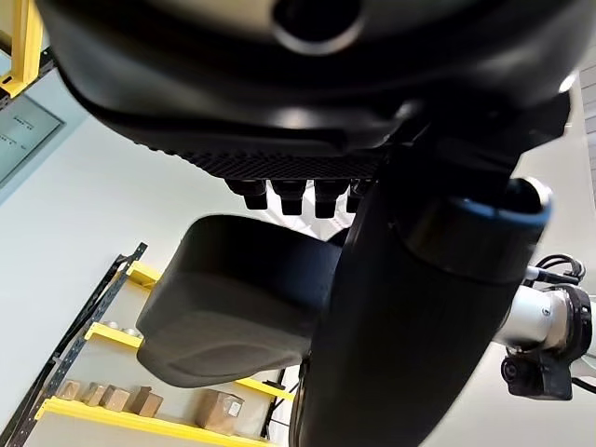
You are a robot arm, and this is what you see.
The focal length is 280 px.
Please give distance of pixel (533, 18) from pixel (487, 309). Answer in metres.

~0.055 meters

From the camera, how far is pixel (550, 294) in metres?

~0.302 meters

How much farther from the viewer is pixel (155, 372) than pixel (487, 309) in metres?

~0.153 meters

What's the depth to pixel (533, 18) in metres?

~0.041 meters

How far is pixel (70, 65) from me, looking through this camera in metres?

~0.052 meters

